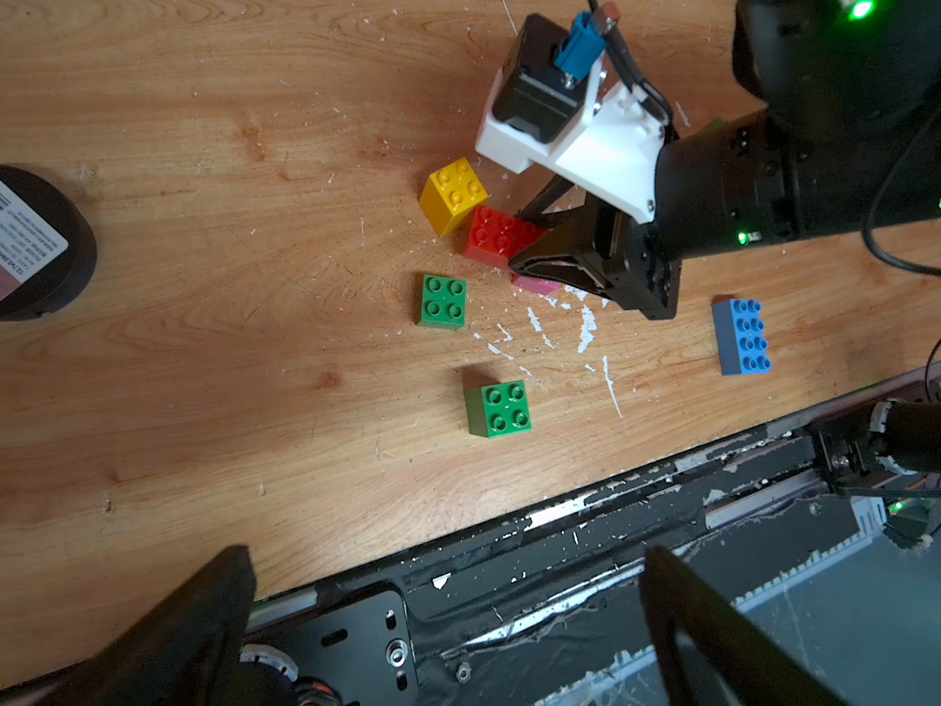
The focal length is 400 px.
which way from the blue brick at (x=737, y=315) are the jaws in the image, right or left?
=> left
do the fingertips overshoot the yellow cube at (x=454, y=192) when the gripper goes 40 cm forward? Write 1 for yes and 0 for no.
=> 1
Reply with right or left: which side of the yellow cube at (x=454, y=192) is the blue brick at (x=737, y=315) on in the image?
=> right
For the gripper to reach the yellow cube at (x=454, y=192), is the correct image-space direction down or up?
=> up
